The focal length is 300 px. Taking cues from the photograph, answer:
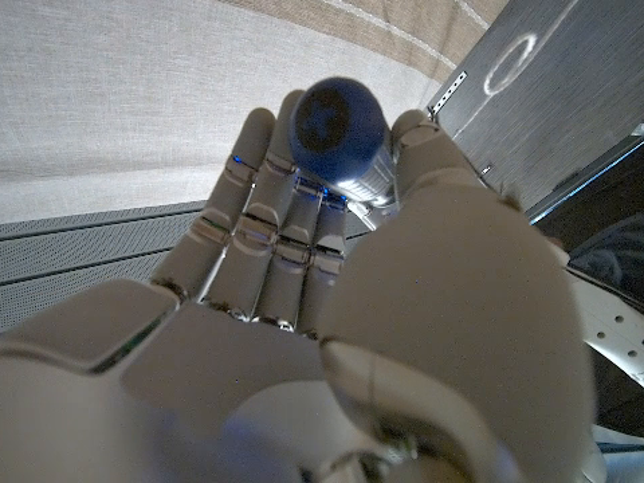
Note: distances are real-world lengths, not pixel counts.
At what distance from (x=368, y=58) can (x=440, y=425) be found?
0.786 metres

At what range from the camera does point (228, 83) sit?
0.570 m

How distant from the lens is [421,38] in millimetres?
754

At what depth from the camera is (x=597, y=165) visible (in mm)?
1647

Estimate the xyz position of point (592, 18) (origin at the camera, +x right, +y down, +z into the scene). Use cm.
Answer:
(124.4, -95.8, 152.2)

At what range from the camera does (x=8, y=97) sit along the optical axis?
1.308ft

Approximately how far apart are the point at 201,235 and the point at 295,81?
0.636m

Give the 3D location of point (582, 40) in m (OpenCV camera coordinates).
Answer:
(1.245, -0.891, 1.570)

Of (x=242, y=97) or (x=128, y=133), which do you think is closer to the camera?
(x=128, y=133)

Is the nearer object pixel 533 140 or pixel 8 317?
pixel 8 317

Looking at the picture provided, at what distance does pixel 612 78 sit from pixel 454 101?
0.816 meters

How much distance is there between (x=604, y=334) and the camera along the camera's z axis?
35.0 centimetres

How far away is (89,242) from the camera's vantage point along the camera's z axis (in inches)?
48.09

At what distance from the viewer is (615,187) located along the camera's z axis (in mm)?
1612

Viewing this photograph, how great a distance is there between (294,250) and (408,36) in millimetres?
786

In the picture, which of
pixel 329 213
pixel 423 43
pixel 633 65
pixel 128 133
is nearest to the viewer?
pixel 329 213

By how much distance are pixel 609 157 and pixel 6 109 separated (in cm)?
223.1

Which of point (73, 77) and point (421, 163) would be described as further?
point (73, 77)

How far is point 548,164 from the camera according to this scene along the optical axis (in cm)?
185.0

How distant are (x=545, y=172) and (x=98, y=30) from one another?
218.5cm

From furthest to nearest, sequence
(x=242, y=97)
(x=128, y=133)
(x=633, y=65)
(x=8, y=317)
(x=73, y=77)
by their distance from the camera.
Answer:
1. (x=633, y=65)
2. (x=8, y=317)
3. (x=242, y=97)
4. (x=128, y=133)
5. (x=73, y=77)

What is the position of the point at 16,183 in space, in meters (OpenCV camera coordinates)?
(-0.545, -0.096, 0.487)

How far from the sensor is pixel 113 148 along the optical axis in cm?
53.8
